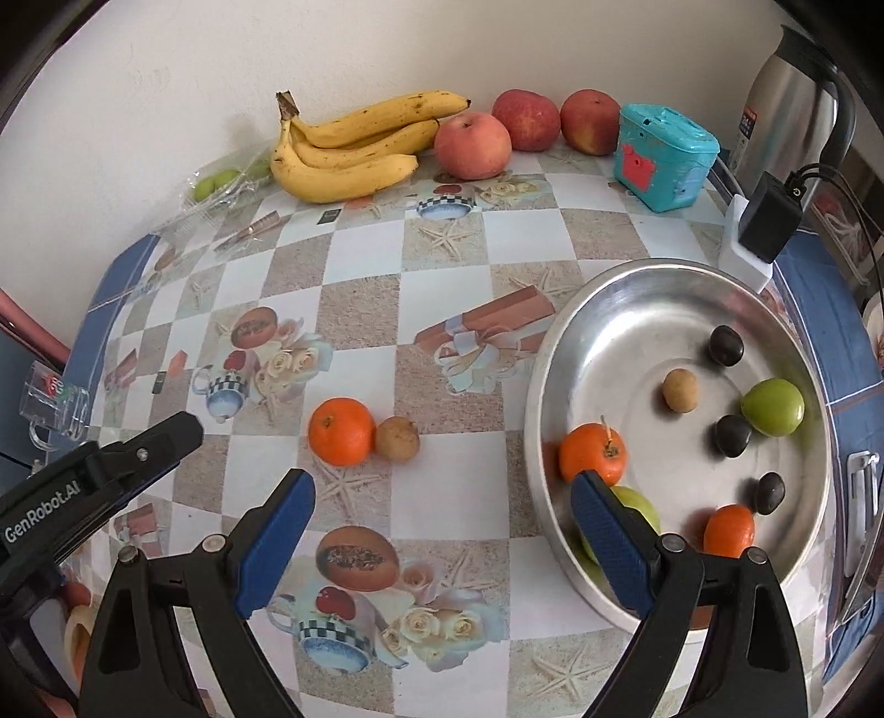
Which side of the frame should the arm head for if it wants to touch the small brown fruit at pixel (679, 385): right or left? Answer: right
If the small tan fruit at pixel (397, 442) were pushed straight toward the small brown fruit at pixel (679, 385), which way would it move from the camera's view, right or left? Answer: right
